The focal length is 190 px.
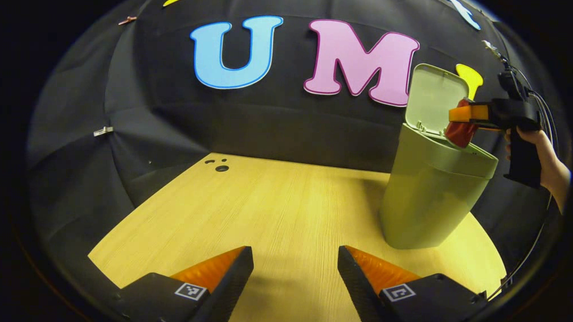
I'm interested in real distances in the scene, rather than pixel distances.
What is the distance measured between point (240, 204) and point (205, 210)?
0.343ft

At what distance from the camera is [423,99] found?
0.342 metres

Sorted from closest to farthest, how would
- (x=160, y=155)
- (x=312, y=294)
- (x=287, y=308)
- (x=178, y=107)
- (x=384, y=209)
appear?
(x=287, y=308) < (x=312, y=294) < (x=384, y=209) < (x=178, y=107) < (x=160, y=155)

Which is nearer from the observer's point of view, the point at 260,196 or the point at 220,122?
the point at 260,196

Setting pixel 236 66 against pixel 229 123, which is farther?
pixel 229 123

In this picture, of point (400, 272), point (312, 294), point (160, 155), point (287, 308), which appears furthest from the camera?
point (160, 155)

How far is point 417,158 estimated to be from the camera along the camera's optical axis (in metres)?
0.282

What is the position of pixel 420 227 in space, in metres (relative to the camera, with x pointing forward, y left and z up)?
(0.287, -0.285, -0.157)

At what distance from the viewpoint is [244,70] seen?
0.529 meters

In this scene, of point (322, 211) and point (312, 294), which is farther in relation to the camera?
point (322, 211)

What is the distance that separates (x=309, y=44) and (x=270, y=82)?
195 millimetres

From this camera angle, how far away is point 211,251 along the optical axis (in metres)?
0.328

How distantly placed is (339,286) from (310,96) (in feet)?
1.950

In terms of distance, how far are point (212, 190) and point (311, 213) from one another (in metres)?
0.322

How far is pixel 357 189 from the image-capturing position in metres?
0.592

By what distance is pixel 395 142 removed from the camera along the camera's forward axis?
1.911 feet

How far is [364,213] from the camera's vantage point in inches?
18.51

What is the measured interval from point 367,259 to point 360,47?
0.613 meters

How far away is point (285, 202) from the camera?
514mm

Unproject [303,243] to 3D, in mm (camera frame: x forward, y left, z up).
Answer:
(374, -37, -211)

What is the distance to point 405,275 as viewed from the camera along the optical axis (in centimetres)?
7.7

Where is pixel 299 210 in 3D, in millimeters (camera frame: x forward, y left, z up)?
(486, -35, -154)

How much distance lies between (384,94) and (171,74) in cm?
79.0
